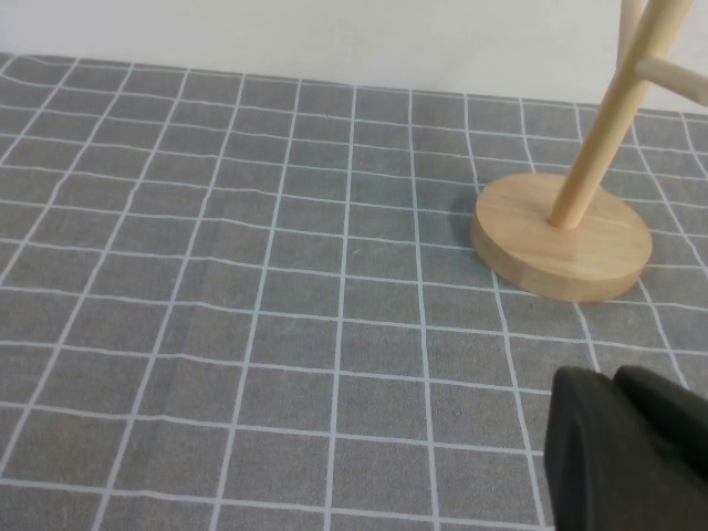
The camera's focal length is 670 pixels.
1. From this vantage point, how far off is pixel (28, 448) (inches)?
13.0 inches
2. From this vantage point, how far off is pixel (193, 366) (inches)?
14.8 inches
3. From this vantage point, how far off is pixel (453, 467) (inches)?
13.5 inches
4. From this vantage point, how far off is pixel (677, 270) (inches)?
18.6 inches
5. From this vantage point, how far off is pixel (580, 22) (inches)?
22.9 inches
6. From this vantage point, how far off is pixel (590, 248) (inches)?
17.9 inches
